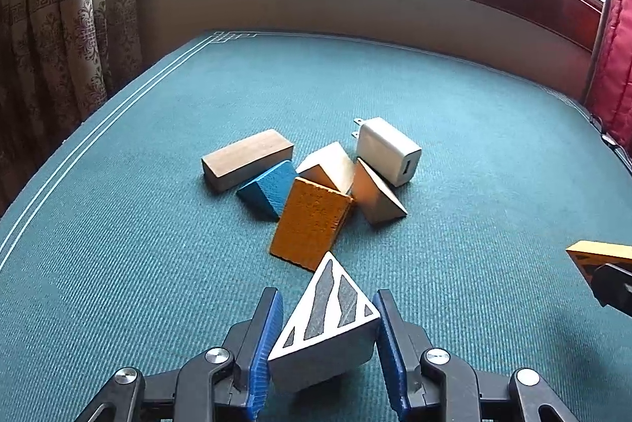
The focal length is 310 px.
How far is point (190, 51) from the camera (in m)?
0.399
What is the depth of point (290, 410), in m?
0.110
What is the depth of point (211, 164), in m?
0.191
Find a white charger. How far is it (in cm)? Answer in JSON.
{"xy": [387, 150], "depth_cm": 19.9}
